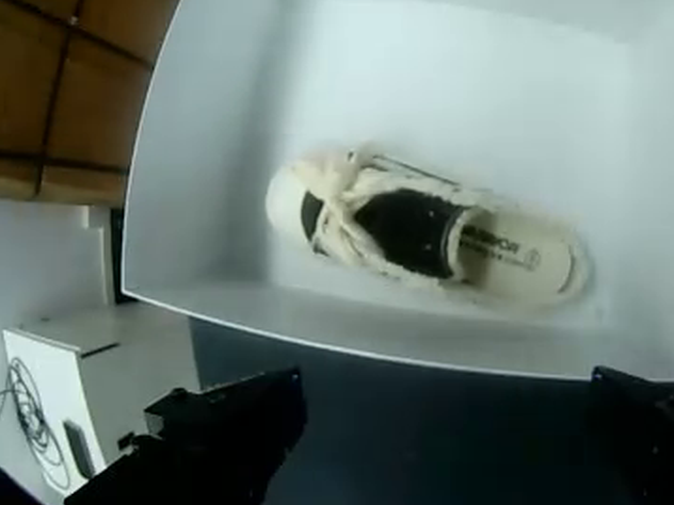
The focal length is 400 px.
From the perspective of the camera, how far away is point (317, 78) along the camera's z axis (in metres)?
0.354

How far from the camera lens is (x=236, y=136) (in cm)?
36.7

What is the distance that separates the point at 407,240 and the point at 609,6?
26.8 centimetres

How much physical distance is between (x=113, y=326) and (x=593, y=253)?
4.908ft

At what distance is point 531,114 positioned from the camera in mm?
302

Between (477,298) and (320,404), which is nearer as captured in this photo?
(477,298)

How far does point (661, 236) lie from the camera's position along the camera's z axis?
21.0cm

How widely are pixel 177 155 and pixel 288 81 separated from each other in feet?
0.443

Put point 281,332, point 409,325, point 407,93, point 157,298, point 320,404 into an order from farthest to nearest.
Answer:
point 320,404 > point 407,93 > point 409,325 > point 157,298 > point 281,332

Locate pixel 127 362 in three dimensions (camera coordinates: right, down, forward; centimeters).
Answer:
(-81.6, 40.3, 131.2)

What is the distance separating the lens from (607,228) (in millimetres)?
287

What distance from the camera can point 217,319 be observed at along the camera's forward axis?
0.239 meters

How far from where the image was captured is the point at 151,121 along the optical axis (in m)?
0.257

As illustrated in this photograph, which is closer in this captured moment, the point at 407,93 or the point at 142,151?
the point at 142,151

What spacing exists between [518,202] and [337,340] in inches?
7.66

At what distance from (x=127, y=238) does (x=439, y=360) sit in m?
0.223

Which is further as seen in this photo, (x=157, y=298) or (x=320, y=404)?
(x=320, y=404)

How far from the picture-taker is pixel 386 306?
34.2 centimetres

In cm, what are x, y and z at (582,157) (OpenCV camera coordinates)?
(21.0, -8.4, 29.1)

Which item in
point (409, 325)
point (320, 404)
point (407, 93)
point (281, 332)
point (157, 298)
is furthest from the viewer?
point (320, 404)

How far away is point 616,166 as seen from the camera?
28.2 centimetres

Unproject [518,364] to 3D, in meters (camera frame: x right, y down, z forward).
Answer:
(0.102, 0.067, 0.207)

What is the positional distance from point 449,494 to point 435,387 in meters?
0.127
